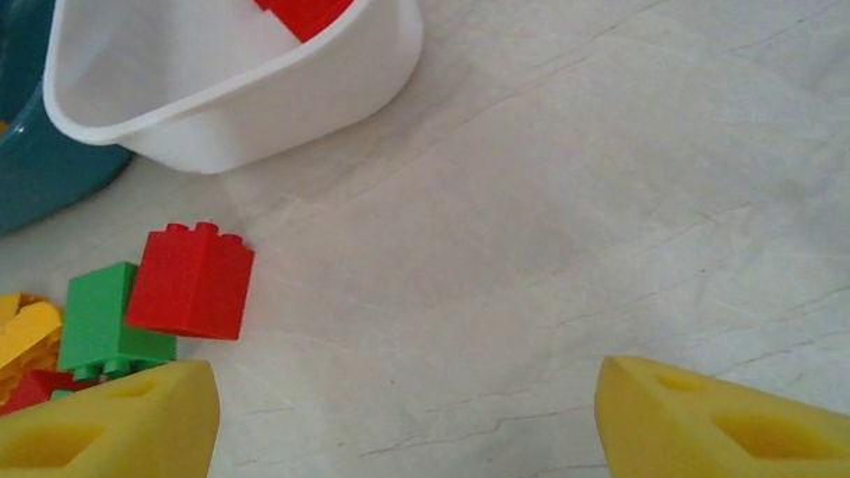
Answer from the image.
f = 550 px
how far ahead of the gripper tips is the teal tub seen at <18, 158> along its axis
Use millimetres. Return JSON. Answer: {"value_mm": 154}
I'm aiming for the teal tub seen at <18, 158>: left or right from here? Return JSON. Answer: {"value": "left"}
